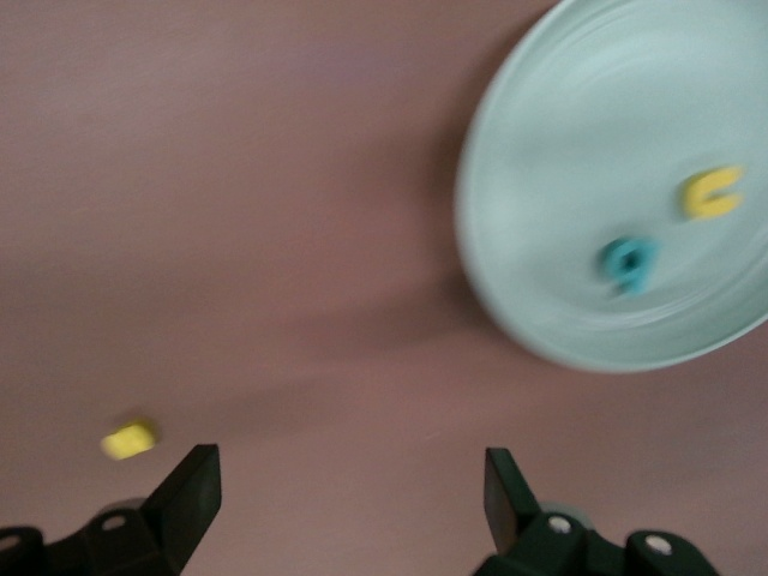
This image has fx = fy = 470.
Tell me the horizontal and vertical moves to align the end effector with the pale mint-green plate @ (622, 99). Right 0.125 m and up 0.144 m
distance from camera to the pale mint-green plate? Around 0.222 m
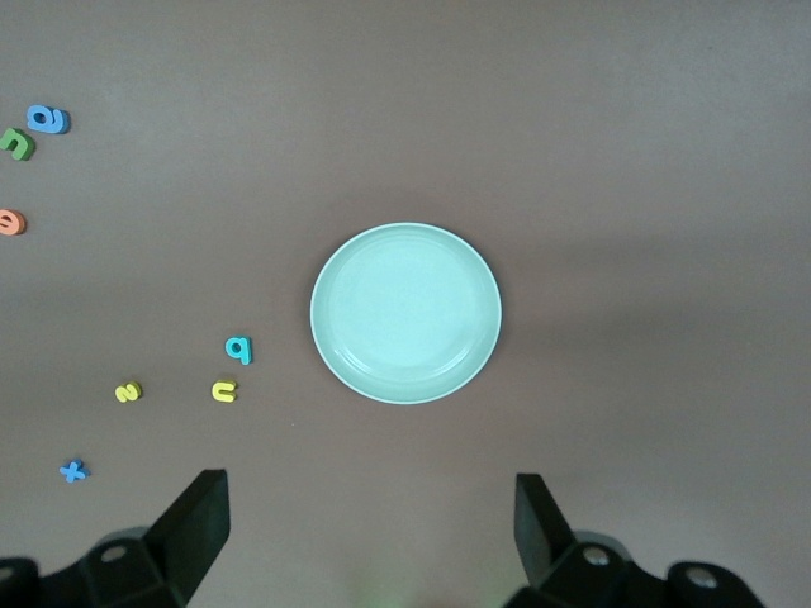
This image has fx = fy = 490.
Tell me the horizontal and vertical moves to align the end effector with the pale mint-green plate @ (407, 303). Right 0.013 m and up 0.020 m
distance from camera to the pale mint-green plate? Around 0.527 m
